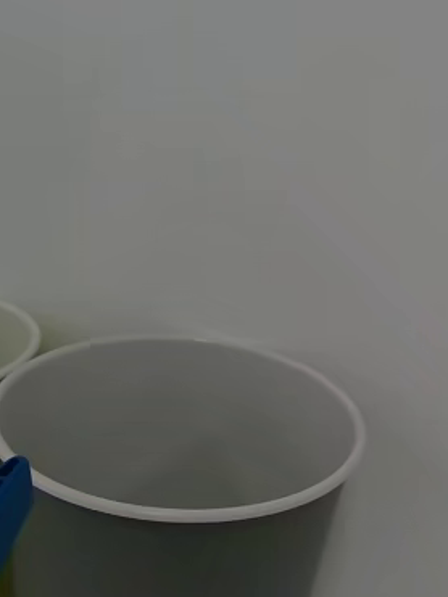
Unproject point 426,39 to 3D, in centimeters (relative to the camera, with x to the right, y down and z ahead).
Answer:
(12.4, -15.9, 37.7)

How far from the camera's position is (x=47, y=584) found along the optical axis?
311mm

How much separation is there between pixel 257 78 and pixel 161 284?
15.9cm

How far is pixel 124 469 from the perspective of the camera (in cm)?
45.1

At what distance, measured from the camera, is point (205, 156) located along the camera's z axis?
1.412ft

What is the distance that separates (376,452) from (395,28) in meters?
0.29

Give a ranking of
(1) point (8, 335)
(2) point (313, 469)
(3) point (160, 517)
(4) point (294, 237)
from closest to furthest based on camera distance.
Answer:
(3) point (160, 517), (2) point (313, 469), (4) point (294, 237), (1) point (8, 335)

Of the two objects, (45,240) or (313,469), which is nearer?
(313,469)

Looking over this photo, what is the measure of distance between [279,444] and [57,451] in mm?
143

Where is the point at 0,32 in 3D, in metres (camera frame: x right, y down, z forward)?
(-0.153, -0.183, 0.440)

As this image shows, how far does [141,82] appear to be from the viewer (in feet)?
1.40

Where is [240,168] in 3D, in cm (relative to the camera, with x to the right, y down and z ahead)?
(1.2, -8.8, 42.7)

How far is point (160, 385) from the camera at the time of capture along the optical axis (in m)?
0.46

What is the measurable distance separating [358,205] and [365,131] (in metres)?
0.05

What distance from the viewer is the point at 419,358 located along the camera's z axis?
1.422ft

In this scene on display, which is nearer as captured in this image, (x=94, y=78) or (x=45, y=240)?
(x=94, y=78)

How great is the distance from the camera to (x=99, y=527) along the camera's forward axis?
27.6 cm

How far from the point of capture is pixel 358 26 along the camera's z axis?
385 millimetres

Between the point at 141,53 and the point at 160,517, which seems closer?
the point at 160,517

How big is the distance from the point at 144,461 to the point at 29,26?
311 millimetres

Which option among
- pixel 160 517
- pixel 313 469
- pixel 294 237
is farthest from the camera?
pixel 294 237

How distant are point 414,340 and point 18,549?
275mm

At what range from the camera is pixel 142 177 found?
44.5cm
